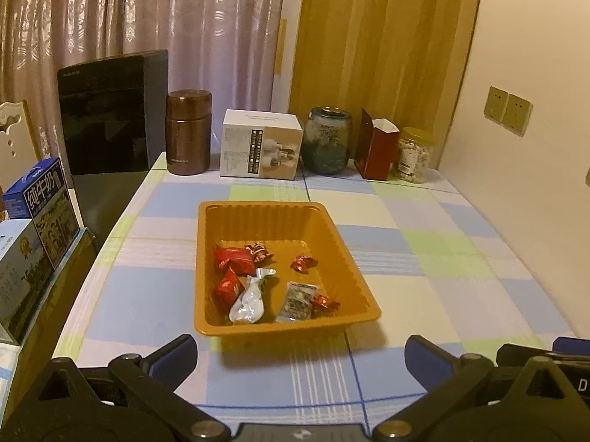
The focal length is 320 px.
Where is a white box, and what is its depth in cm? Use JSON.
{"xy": [261, 150], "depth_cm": 69.4}
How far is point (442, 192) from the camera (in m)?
0.82
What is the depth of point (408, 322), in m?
0.44
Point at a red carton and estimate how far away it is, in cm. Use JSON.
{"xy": [376, 150], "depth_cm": 75.1}
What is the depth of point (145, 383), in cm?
7.6
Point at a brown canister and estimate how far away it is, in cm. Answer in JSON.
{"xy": [188, 137], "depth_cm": 66.2}
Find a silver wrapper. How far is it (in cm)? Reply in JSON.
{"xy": [248, 304], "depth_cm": 39.7}
